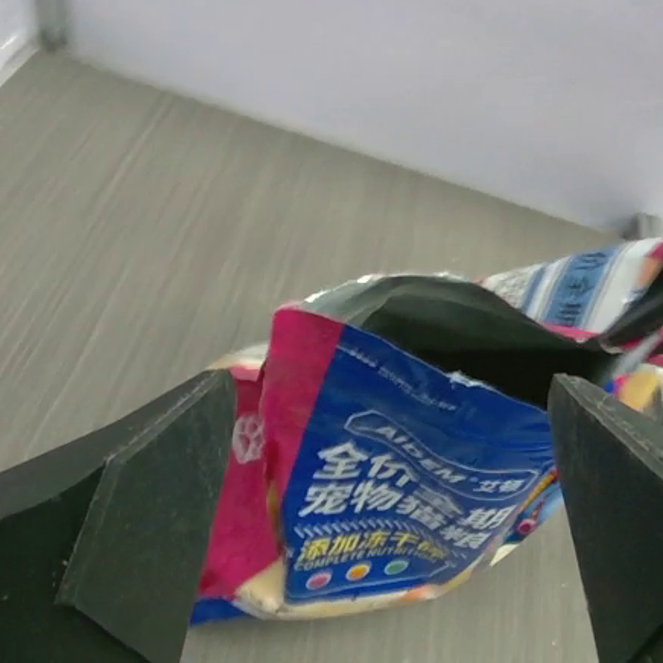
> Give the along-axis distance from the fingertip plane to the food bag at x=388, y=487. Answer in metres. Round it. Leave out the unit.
0.02
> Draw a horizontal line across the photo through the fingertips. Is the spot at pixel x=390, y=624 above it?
no
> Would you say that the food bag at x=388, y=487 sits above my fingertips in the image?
no
